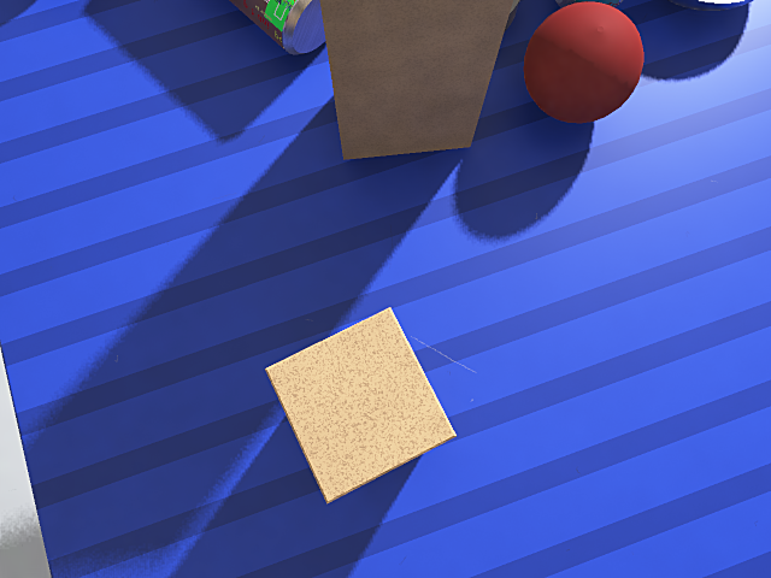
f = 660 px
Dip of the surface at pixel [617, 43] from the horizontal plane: 21 deg
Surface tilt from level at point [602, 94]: 62 deg
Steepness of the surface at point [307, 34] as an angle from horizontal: 90 deg
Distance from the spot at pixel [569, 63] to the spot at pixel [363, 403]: 22.2 centimeters
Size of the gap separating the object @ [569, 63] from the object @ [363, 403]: 16.3 centimeters
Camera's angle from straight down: 13 deg
